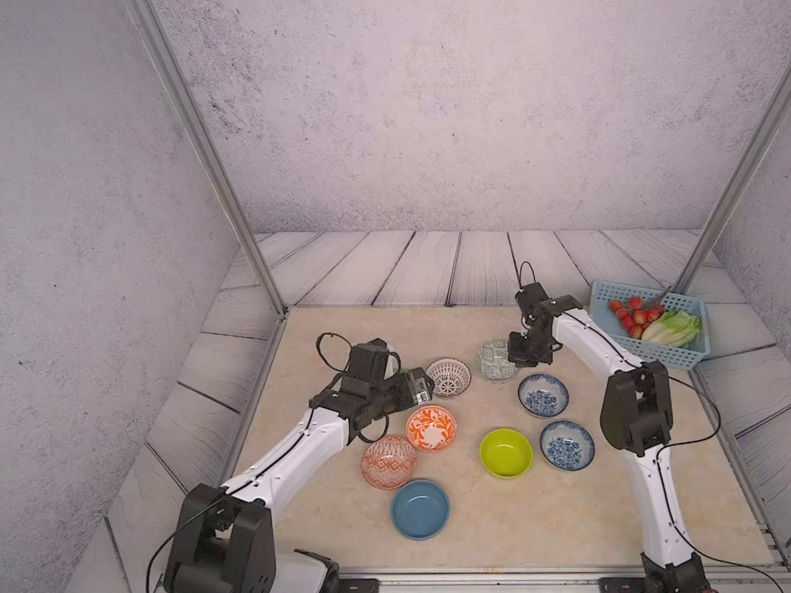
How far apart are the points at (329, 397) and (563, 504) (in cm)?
54.4
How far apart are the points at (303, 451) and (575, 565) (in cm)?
58.7
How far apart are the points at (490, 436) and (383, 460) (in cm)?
24.1
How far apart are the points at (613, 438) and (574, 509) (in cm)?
28.8
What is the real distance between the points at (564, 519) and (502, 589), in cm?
18.3
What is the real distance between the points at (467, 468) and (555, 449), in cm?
20.3
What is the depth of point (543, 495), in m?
0.879
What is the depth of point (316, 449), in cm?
53.7
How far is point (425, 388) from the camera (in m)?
0.781
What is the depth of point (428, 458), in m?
0.932
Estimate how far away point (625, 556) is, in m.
0.804
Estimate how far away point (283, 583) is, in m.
0.538
